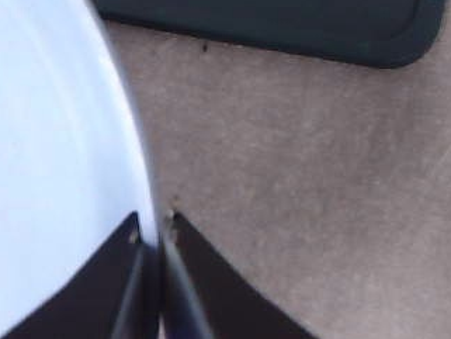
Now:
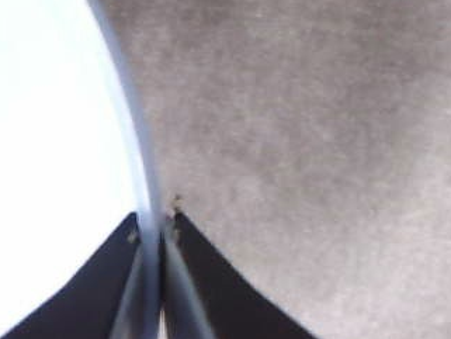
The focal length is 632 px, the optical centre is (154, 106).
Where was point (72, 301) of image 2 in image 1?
on the gripper
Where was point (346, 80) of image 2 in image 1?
[193, 122]
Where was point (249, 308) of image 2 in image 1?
on the gripper
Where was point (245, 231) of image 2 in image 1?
hidden
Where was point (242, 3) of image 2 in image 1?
[132, 67]
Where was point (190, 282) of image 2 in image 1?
on the gripper
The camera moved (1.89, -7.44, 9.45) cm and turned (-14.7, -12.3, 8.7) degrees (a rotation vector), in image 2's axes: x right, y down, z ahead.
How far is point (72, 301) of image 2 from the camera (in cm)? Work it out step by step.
Match in image 1: it moves with the camera, so can't triangulate
Depth: about 9.2 cm
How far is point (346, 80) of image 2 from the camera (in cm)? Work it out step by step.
Match in image 1: (193, 122)
Lens distortion: small
With the camera's turn undone = (193, 122) rotated by (14.7, 12.3, -8.7) degrees = (326, -63)
Parallax in y = -63 - 80 = -143 px
Pixels from centre = -63 - 106 = -169 px
Depth = (focal length * move down - pixels from centre * move ahead) / parallax = (632 * (-7.44) - (-169) * 9.45) / (-143) = (-4702.08 - (-1597.05)) / (-143) = -3105.03 / (-143) = 21.7 cm
